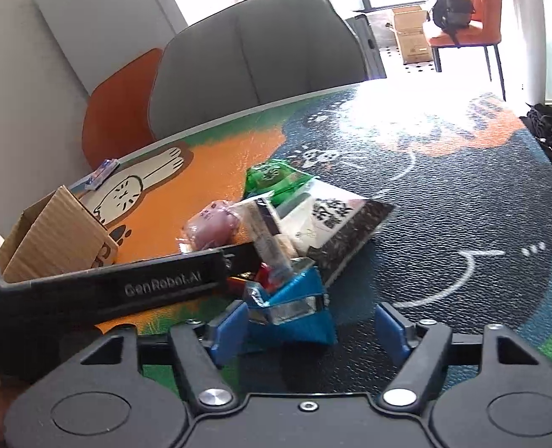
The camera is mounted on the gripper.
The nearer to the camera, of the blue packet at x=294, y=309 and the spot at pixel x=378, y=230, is the blue packet at x=294, y=309.
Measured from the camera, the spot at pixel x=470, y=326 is 0.13 metres away.
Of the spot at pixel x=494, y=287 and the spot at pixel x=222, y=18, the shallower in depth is the spot at pixel x=494, y=287.
